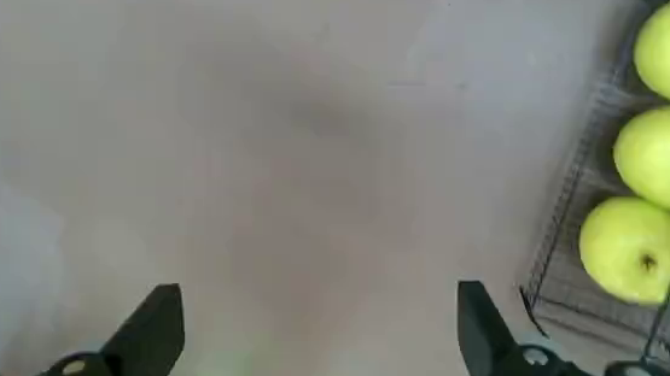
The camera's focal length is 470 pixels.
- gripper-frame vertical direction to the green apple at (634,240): Down
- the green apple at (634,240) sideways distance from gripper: Right by 301 mm
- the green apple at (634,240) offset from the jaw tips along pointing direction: 315 mm
